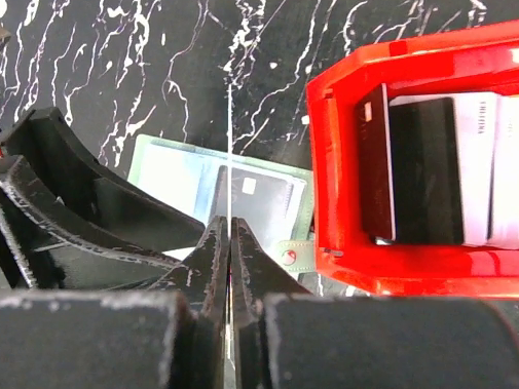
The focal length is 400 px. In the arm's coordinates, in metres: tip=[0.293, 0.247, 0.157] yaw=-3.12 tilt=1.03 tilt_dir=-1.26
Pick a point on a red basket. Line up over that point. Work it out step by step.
Red basket: pixel (511, 57)
Going straight down, the gripper lands at: (309, 223)
Error right in the picture ≈ 0.106 m
Error up in the picture ≈ 0.079 m
Picture right, in the arm's axes = (cos(yaw), sin(yaw)) = (cos(-3.12), sin(-3.12)) = (-1.000, -0.022)
Picture up, in the arm's axes = (-sin(yaw), cos(yaw)) = (0.022, -1.000)
Move = error right × picture right + error up × picture up = 0.106 × (-1.000, -0.022) + 0.079 × (0.022, -1.000) = (-0.104, -0.081) m
Goal = tip + move = (0.293, 0.247) + (-0.104, -0.081) = (0.189, 0.166) m
Distance to move = √((-0.104)² + (-0.081)²) = 0.132 m
Lined up before the move (within 0.02 m)? 0.132 ≥ 0.02, so no
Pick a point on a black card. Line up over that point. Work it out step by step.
Black card: pixel (423, 145)
Going straight down, the gripper lands at: (309, 223)
Error right in the picture ≈ 0.067 m
Error up in the picture ≈ 0.047 m
Picture right, in the arm's axes = (cos(yaw), sin(yaw)) = (cos(-3.12), sin(-3.12)) = (-1.000, -0.022)
Picture up, in the arm's axes = (-sin(yaw), cos(yaw)) = (0.022, -1.000)
Move = error right × picture right + error up × picture up = 0.067 × (-1.000, -0.022) + 0.047 × (0.022, -1.000) = (-0.066, -0.048) m
Goal = tip + move = (0.293, 0.247) + (-0.066, -0.048) = (0.227, 0.199) m
Distance to move = √((-0.066)² + (-0.048)²) = 0.082 m
Lined up before the move (within 0.02 m)? 0.082 ≥ 0.02, so no
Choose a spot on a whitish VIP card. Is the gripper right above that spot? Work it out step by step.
Whitish VIP card: pixel (476, 109)
Going straight down, the gripper lands at: (309, 223)
Error right in the picture ≈ 0.094 m
Error up in the picture ≈ 0.064 m
Picture right, in the arm's axes = (cos(yaw), sin(yaw)) = (cos(-3.12), sin(-3.12)) = (-1.000, -0.022)
Picture up, in the arm's axes = (-sin(yaw), cos(yaw)) = (0.022, -1.000)
Move = error right × picture right + error up × picture up = 0.094 × (-1.000, -0.022) + 0.064 × (0.022, -1.000) = (-0.093, -0.066) m
Goal = tip + move = (0.293, 0.247) + (-0.093, -0.066) = (0.200, 0.181) m
Distance to move = √((-0.093)² + (-0.066)²) = 0.114 m
Lined up (within 0.02 m)? 0.114 ≥ 0.02, so no
